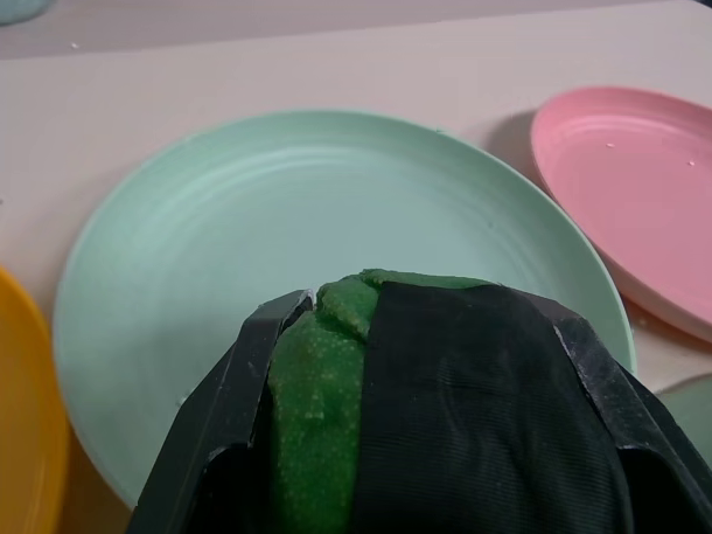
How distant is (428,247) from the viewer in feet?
0.670

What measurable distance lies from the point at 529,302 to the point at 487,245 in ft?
0.436

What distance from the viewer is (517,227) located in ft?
0.684

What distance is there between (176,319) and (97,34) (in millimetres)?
229

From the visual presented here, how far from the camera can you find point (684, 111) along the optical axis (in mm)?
293

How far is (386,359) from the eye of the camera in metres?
0.064

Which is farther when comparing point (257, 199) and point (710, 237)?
point (710, 237)

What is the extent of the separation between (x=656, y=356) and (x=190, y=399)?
0.190 metres

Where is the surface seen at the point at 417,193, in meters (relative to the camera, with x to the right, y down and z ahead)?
(0.029, -0.035, 0.220)

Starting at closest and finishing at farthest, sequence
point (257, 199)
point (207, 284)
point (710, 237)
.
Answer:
1. point (207, 284)
2. point (257, 199)
3. point (710, 237)

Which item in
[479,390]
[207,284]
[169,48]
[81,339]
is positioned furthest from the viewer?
[169,48]

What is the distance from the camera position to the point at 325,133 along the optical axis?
224 millimetres

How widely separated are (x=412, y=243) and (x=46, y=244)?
148 millimetres

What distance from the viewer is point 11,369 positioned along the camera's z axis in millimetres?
136

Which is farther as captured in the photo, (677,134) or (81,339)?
(677,134)

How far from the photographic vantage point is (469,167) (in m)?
0.221

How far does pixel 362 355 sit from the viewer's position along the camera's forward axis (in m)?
0.065

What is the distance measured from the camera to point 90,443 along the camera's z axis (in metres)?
0.119

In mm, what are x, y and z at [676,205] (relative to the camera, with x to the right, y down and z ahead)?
(180, -35, 254)

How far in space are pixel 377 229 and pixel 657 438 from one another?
0.154m

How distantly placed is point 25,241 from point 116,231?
1.69 inches

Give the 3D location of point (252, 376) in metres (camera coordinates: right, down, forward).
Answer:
(-0.015, 0.016, 0.069)

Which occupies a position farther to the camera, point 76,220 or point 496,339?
point 76,220
